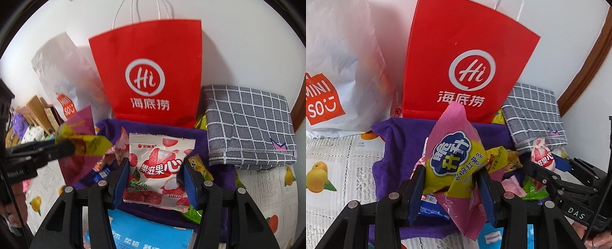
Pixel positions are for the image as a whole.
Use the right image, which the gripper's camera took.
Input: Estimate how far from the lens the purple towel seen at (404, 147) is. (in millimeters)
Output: 257 mm
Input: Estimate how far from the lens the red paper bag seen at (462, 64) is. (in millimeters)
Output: 219 mm
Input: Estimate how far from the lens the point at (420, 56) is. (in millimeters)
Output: 190 mm
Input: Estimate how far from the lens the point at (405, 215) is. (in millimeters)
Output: 61 mm
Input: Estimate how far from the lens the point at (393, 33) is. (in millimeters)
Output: 230 mm
